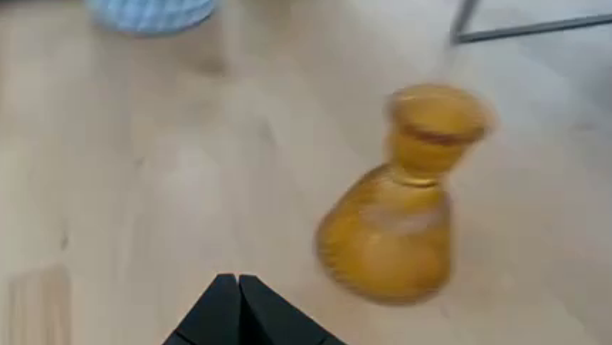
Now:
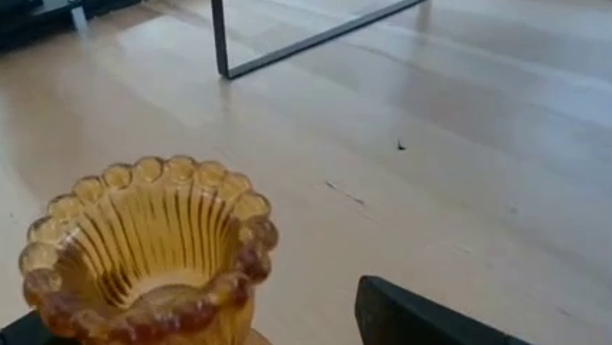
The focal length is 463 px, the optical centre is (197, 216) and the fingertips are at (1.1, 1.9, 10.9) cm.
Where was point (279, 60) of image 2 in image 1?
[508, 37]
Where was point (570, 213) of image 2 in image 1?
out of view
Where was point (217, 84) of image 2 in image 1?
[448, 43]
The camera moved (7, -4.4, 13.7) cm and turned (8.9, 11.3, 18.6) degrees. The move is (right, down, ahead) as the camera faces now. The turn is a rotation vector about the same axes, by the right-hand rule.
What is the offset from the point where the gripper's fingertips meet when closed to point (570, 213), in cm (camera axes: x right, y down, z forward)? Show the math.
Match in image 1: out of view, so can't triangulate
Estimated depth ≈ 17.8 cm
Right of the camera ≈ 14.5 cm
Down from the camera ≈ -0.1 cm
From the fingertips = (right, down, depth) - fingertips = (14.5, -0.1, 17.8) - (1.1, 1.9, 10.9) = (13.4, -2.0, 6.9) cm
Is that point where the fingertips would close? no
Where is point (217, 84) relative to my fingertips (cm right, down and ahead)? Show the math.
Match in image 1: (448, 43)
Lens distortion: small
Without the rotation = (448, 43) rotated by (-8.9, -11.3, -18.6) degrees = (284, 81)
Shift in x = 284 - 217 = 67 px
Pixels from centre = 284 - 197 = 87 px
Depth = (focal length × move right - pixels from centre × move ahead) / shift = (463 × 7 - 87 × 13.7) / 67 = (3241 - 1191.9) / 67 = 2049.1 / 67 = 30.6 cm
Right of the camera = (x - centre x) × depth / focal length = (217 - 197) × 30.6 / 463 = 1.3 cm
Down from the camera = (y - centre y) × depth / focal length = (84 - 216) × 30.6 / 463 = -8.7 cm
From the fingertips = (right, down, depth) - fingertips = (1.3, -8.7, 30.6) - (1.1, 1.9, 10.9) = (0.2, -10.6, 19.7) cm
Is that point where the fingertips would close? no
